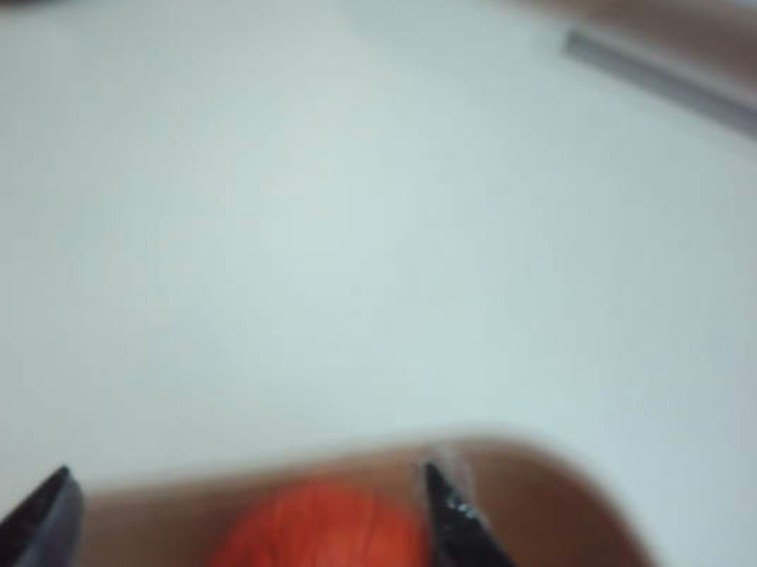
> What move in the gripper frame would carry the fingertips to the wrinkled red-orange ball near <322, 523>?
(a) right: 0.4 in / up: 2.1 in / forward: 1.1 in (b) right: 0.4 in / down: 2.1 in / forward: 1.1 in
b
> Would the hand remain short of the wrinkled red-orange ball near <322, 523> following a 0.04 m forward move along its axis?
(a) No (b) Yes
a
